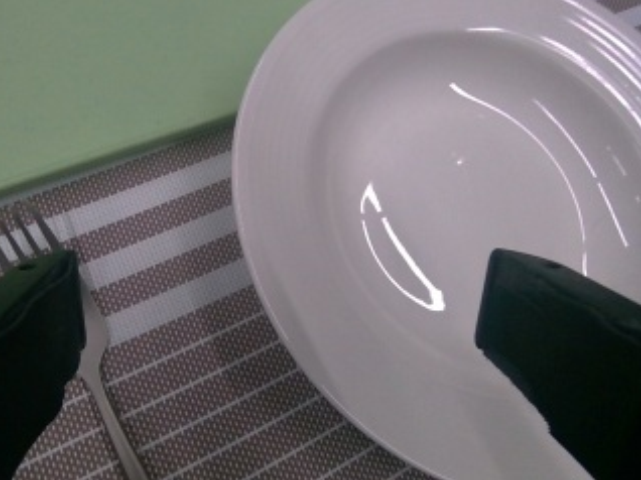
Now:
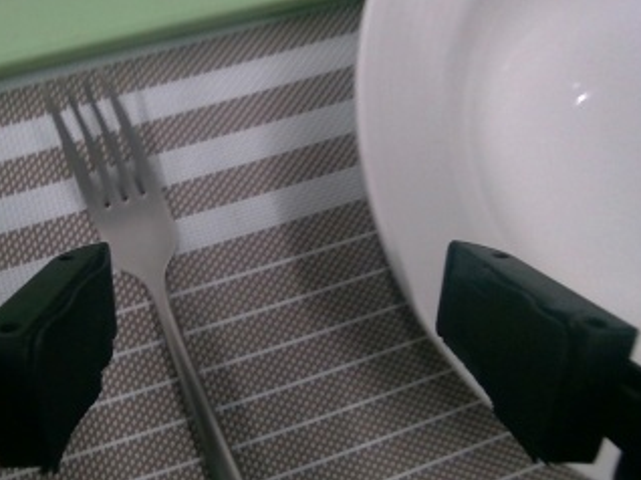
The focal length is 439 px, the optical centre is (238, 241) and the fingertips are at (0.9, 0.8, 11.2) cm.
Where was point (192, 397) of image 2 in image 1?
[134, 475]
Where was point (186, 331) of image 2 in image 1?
[123, 415]
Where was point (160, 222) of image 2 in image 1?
[92, 321]
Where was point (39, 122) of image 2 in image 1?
out of view
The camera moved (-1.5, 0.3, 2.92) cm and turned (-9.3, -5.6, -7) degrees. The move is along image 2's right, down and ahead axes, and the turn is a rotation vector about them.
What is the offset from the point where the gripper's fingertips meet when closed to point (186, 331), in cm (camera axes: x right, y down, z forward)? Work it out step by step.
Same point in image 1: (123, 415)
Lens distortion: small
Without the rotation = (123, 415) rotated by (9.3, 5.6, 7) degrees = (157, 323)
Disparity in x = 157 - 186 = -29 px
Pixels from centre = 157 - 238 = -81 px
Depth = (focal length * move right - pixels from centre * move ahead) / disparity = (439 * (-1.5) - (-81) * 2.92) / (-29) = (-658.5 - (-236.52)) / (-29) = -421.98 / (-29) = 14.6 cm
Right of the camera = (x - centre x) * depth / focal length = (186 - 238) * 14.6 / 439 = -1.7 cm
Down from the camera = (y - centre y) * depth / focal length = (331 - 241) * 14.6 / 439 = 3.0 cm
Offset = (right, down, depth) - fingertips = (-1.7, 3.0, 14.6) - (0.9, 0.8, 11.2) = (-2.6, 2.2, 3.4) cm
Between the fingers? no
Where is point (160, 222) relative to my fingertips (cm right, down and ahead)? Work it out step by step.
Same point in image 1: (92, 321)
Lens distortion: small
Without the rotation = (92, 321) rotated by (9.3, 5.6, 7) degrees = (136, 233)
Disparity in x = 136 - 160 = -24 px
Pixels from centre = 136 - 238 = -102 px
Depth = (focal length * move right - pixels from centre * move ahead) / disparity = (439 * (-1.5) - (-102) * 2.92) / (-24) = (-658.5 - (-297.84)) / (-24) = -360.66 / (-24) = 15.0 cm
Right of the camera = (x - centre x) * depth / focal length = (160 - 238) * 15.0 / 439 = -2.7 cm
Down from the camera = (y - centre y) * depth / focal length = (222 - 241) * 15.0 / 439 = -0.6 cm
Offset = (right, down, depth) - fingertips = (-2.7, -0.6, 15.0) - (0.9, 0.8, 11.2) = (-3.6, -1.4, 3.8) cm
Between the fingers? no
